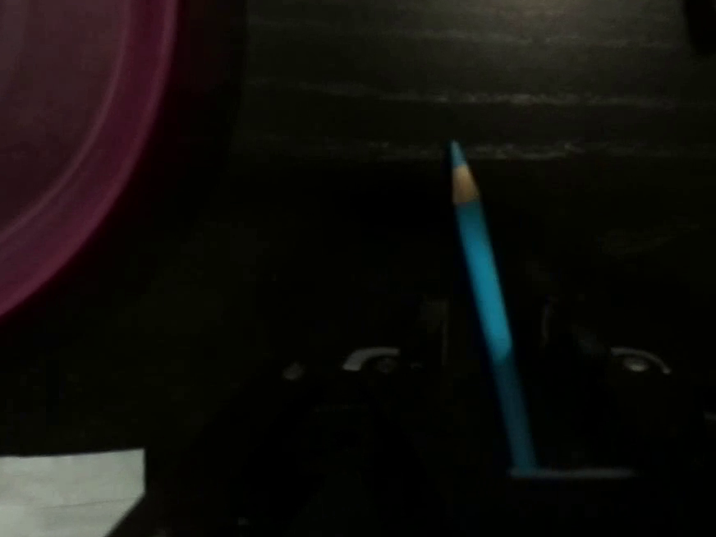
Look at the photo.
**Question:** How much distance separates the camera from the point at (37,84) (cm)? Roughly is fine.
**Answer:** About 14 cm

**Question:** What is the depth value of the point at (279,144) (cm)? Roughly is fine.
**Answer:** About 15 cm

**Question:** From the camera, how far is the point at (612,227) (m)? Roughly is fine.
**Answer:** About 0.16 m

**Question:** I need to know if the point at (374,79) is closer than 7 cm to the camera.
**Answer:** No

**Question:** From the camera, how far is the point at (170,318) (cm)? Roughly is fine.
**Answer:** About 16 cm

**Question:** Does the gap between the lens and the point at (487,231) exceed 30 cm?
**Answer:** No

